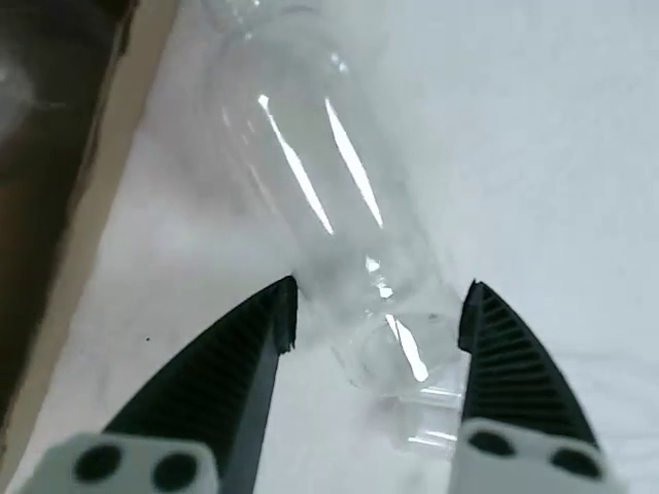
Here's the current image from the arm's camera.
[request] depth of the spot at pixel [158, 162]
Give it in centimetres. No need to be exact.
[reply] Somewhere near 13 cm.
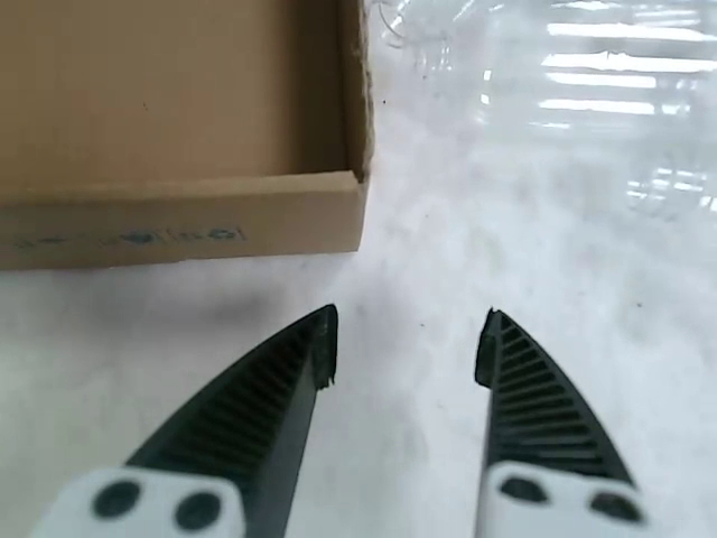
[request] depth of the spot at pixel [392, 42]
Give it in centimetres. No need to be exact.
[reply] Somewhere near 19 cm.
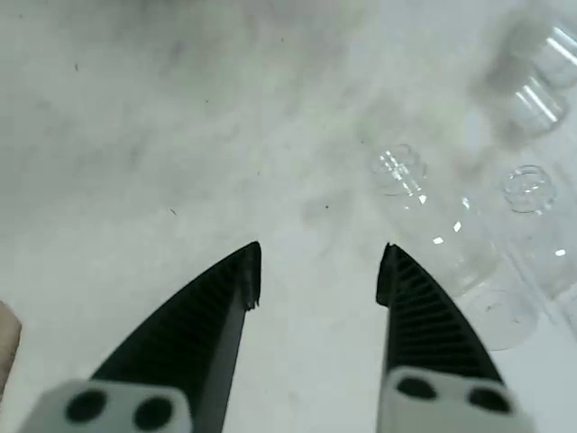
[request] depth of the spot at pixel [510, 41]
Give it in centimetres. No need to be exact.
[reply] Somewhere near 17 cm.
